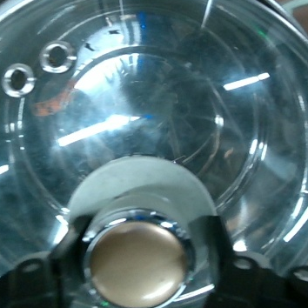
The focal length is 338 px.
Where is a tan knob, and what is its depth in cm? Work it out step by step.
Location: (135, 262)
Edge pixels: (89, 264), (186, 264)
Span in the image = 186 - 89 = 97 px
Physical span: about 3.8 cm
Depth = focal length * physical span / span in the image = 338 * 3.8 / 97 = 13.2 cm
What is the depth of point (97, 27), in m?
0.178
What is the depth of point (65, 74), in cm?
18.5
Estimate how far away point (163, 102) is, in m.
0.192
